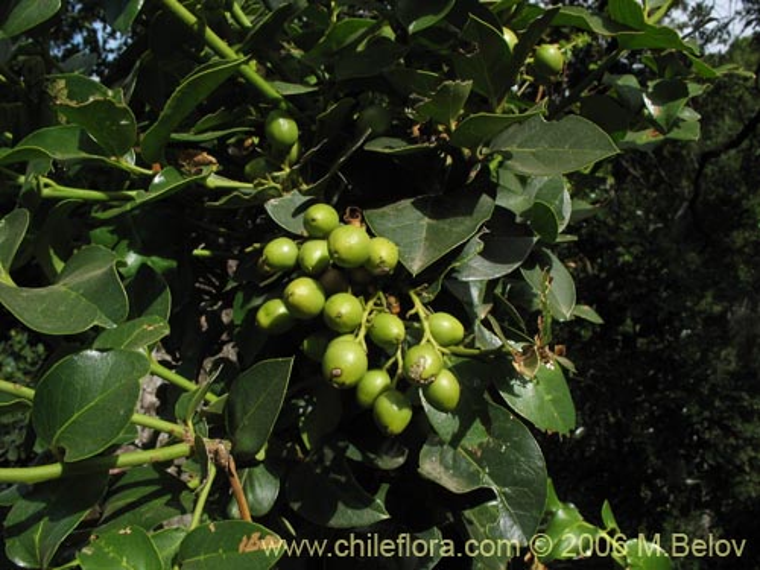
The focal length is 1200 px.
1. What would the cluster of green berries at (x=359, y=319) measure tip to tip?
~2.1 inches.
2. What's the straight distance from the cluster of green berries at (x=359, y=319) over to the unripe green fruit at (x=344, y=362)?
~0.5 inches.
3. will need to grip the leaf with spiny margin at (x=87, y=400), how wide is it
~0.8 inches.
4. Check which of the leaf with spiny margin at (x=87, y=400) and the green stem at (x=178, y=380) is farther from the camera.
The green stem.
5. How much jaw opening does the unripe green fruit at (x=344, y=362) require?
~0.4 inches.
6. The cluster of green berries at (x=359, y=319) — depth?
~10.9 inches.
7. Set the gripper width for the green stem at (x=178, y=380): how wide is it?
~0.1 inches.
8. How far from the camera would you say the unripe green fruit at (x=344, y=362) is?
~10.6 inches.
